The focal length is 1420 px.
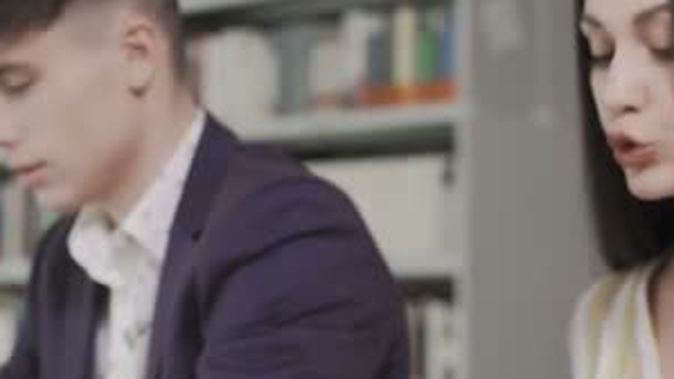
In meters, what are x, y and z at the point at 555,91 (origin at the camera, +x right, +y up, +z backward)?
(0.45, 0.20, -2.88)

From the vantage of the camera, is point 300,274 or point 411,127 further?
point 411,127

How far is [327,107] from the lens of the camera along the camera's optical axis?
3.22 m

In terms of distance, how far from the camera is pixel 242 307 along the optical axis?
130 centimetres

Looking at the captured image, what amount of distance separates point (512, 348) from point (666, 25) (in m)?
1.89

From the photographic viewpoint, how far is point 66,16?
1498 mm

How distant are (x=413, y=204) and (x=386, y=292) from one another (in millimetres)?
1593

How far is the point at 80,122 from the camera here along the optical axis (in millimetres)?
1514

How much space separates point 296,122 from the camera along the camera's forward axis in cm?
321

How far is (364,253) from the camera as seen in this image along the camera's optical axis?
4.58ft

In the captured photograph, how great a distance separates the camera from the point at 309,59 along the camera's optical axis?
3.30 meters

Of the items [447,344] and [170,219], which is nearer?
[170,219]

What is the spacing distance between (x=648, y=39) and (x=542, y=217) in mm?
1883

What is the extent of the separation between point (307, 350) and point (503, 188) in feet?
5.32

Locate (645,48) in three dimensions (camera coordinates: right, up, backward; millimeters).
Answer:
(229, 105, -1047)

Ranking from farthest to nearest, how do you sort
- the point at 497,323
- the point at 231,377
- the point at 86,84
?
the point at 497,323 → the point at 86,84 → the point at 231,377

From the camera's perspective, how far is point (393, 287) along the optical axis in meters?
1.43

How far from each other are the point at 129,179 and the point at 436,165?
145cm

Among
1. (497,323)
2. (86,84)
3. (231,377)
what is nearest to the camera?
(231,377)

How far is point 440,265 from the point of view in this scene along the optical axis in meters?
2.89

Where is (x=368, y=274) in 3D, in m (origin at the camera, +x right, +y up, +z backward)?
(0.03, -0.08, -1.38)

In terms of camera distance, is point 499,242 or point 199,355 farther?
point 499,242

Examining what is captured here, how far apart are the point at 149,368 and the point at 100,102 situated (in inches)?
12.0
